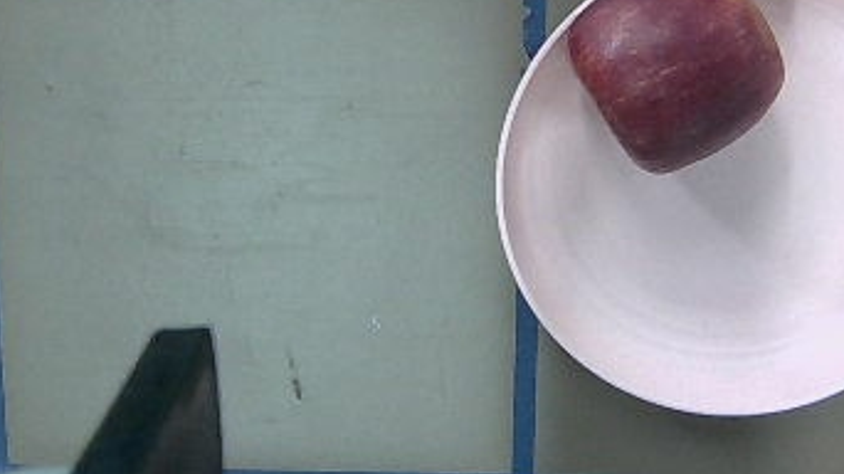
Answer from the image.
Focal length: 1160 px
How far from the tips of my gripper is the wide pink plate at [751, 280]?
Around 35.7 centimeters

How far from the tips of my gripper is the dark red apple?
Around 25.9 centimeters

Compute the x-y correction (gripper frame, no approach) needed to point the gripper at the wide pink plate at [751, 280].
Right: 9.8 centimeters and down: 11.7 centimeters

